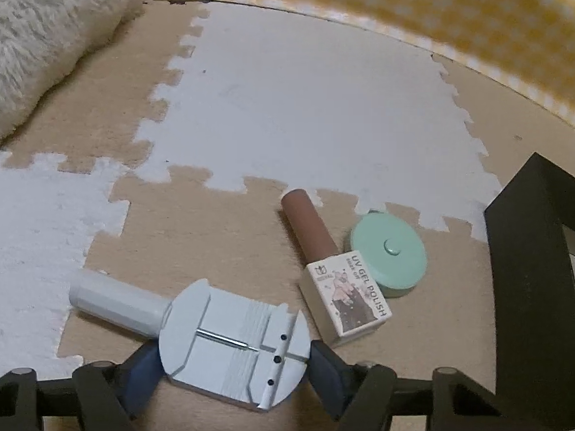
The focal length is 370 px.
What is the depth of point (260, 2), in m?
0.36
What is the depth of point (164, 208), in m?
0.21
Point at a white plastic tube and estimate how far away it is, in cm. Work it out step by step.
Pixel: (133, 308)
Edges: (110, 322), (125, 283)
Span in the image = √((125 - 110)² + (322 - 283)²) = 42 px
Physical span ≈ 1.9 cm
Depth = focal length · physical span / span in the image = 370 · 1.9 / 42 = 16.7 cm
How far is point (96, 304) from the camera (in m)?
0.16
